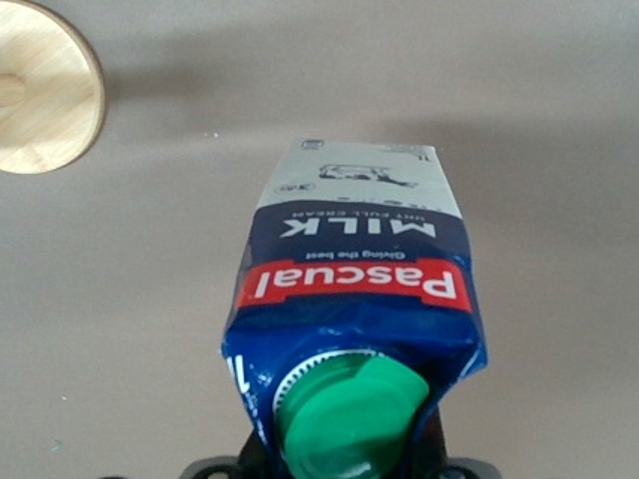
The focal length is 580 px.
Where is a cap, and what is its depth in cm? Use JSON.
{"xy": [353, 430], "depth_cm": 11.8}
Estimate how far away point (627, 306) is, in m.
0.496
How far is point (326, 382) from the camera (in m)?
0.116
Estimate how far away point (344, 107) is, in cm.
44.1
